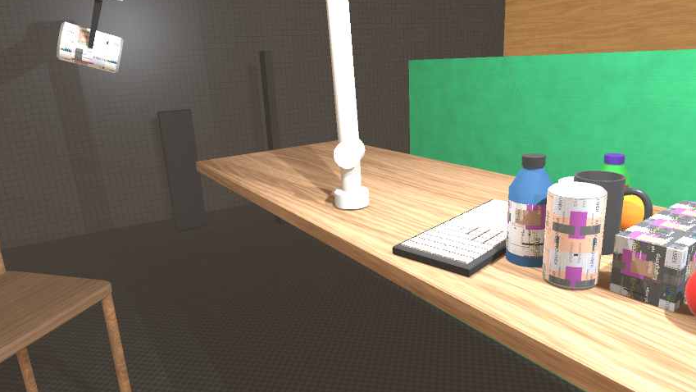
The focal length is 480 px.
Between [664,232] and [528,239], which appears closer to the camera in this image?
[664,232]

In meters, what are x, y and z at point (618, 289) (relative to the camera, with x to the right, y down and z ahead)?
(0.323, 0.111, 0.571)

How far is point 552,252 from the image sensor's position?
0.590 metres

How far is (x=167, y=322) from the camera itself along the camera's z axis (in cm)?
202.2

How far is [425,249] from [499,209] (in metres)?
0.235

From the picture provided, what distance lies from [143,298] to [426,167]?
1.618 m

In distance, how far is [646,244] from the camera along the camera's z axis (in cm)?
53.5

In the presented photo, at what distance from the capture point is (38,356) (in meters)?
1.829

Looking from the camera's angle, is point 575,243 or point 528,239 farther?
point 528,239

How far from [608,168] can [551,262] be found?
28.0 cm

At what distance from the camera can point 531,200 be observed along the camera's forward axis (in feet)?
2.065

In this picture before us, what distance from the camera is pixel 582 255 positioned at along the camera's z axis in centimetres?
57.0

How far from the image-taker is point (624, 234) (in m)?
0.557

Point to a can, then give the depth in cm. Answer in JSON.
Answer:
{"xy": [574, 234], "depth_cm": 56.6}

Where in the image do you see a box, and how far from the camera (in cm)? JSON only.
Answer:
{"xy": [665, 253], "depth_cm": 52.1}

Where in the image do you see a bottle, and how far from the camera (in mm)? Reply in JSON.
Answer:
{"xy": [527, 212], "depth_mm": 636}

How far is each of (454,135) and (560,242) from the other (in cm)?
121.3

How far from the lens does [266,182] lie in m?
1.198

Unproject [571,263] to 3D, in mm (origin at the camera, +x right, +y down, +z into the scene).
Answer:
(269, 81, 576)
